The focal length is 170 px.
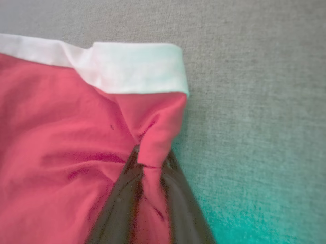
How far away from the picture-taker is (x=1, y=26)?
0.252 meters

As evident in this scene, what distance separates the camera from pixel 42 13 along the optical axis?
0.694ft

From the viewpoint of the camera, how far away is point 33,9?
226mm

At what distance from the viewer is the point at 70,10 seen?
19.0cm
